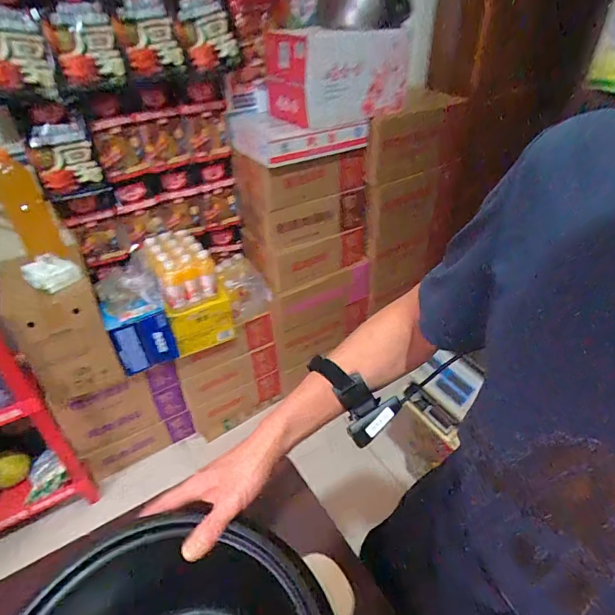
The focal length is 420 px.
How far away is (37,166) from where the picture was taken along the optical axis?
1062mm

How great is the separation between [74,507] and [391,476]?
105.5cm

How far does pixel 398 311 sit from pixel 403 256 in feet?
4.03

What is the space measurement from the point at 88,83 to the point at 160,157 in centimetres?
23.9

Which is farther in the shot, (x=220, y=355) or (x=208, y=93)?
(x=220, y=355)

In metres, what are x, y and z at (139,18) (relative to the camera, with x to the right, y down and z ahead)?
(-0.389, -0.669, 0.969)

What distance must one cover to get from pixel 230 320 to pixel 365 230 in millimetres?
574

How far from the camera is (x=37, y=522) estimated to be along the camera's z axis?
1307mm

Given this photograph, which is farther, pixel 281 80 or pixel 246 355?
pixel 246 355

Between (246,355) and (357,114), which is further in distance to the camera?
(246,355)

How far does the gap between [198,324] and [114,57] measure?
733 mm

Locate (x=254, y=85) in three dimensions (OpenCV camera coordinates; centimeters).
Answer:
(-15.7, -65.2, 122.6)

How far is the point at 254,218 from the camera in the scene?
1406 mm

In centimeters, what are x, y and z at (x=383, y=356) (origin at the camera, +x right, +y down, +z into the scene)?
(8.6, 5.6, 47.5)

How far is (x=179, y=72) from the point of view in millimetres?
1074

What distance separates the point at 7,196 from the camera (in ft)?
3.57

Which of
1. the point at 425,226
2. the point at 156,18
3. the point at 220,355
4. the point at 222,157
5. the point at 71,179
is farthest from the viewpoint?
the point at 425,226

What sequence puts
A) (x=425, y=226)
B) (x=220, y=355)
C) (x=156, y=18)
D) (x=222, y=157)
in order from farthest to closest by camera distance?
1. (x=425, y=226)
2. (x=220, y=355)
3. (x=222, y=157)
4. (x=156, y=18)

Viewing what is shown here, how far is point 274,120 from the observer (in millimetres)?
1243

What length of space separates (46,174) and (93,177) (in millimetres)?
110

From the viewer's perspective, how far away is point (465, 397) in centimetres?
106.1

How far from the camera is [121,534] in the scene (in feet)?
1.37

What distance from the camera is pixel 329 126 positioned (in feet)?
3.93
